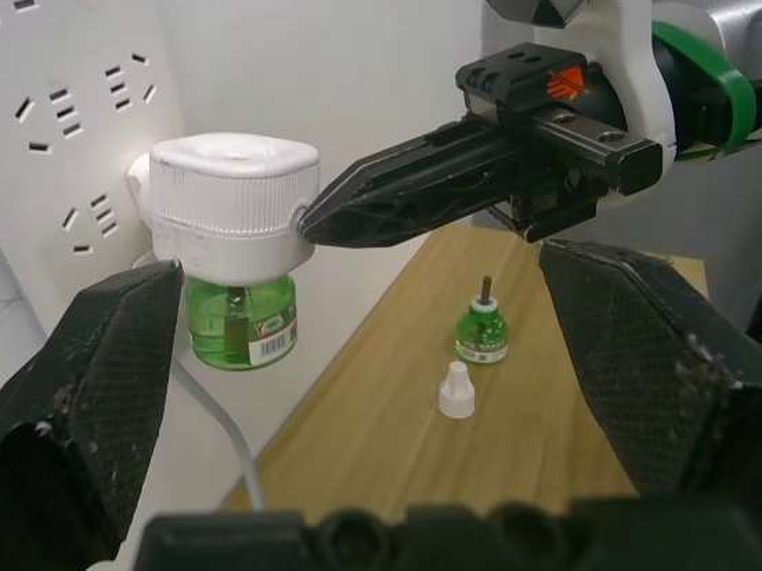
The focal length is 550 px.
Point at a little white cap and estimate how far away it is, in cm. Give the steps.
Location: (458, 391)
Edge pixels: (456, 360), (456, 419)
Apparent size = 419 − 360 = 59 px
Physical size ≈ 4.4 cm
Distance from the camera = focal length × physical size / apparent size = 550 × 4.4 / 59 = 41.0 cm
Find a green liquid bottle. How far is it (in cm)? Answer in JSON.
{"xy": [237, 318], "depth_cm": 17.6}
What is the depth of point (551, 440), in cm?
38.3
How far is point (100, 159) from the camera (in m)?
0.195
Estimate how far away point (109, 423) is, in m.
0.070
